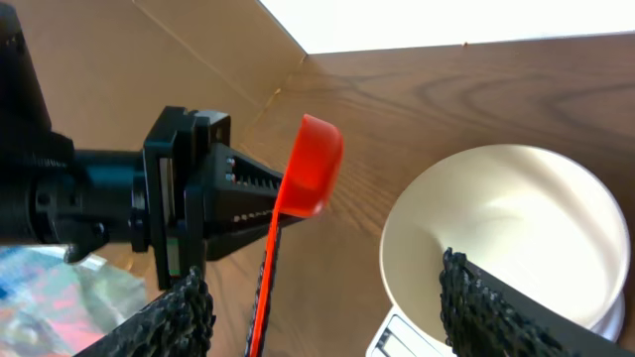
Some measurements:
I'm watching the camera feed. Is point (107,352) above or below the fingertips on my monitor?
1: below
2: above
1
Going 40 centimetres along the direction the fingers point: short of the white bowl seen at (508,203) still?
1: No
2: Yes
1
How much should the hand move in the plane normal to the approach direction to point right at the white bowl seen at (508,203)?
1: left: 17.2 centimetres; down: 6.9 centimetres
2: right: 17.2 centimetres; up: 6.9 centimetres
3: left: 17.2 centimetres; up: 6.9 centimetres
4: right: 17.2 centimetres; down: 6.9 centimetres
4
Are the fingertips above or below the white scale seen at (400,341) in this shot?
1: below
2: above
2
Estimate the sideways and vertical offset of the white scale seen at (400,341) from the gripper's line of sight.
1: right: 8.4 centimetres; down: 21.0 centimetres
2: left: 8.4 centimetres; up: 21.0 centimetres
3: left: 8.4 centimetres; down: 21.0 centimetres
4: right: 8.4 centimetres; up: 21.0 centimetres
1
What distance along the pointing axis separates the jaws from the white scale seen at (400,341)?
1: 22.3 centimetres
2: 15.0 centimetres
2
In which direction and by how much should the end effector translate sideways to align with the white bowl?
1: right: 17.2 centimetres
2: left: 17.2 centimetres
1
